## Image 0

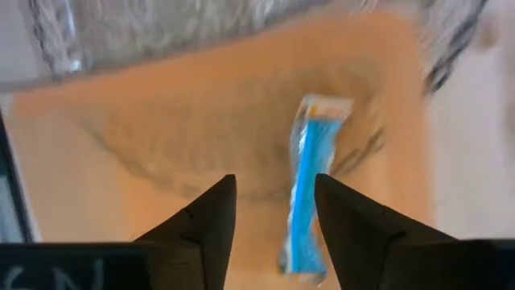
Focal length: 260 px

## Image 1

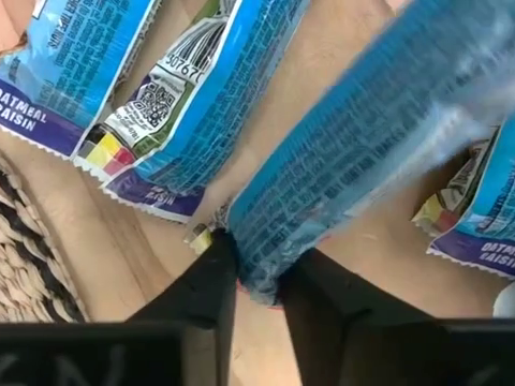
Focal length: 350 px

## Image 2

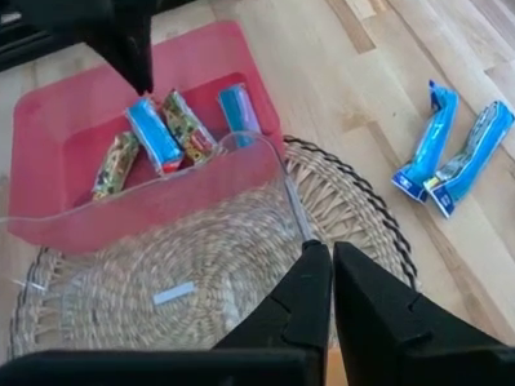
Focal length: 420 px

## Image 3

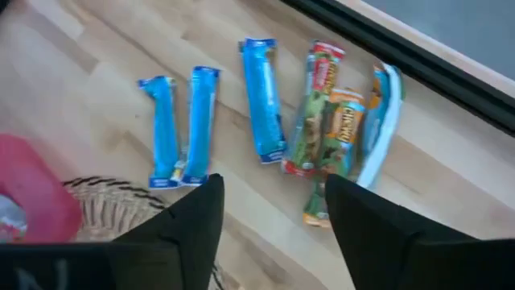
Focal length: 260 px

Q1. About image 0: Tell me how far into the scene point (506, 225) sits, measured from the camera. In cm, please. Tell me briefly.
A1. I'd estimate 16.8 cm.

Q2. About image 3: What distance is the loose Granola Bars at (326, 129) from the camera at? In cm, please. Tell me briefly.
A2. 24.6 cm from the camera.

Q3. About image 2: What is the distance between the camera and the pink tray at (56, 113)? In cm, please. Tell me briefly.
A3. 49.6 cm.

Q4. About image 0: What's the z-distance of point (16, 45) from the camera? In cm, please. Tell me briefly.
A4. Roughly 26.4 cm from the viewpoint.

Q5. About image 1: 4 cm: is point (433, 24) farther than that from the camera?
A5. Yes

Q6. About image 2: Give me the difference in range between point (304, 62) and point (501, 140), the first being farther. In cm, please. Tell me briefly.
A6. 11.4 cm.

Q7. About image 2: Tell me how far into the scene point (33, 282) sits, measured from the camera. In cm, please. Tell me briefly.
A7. That's 43.4 cm.

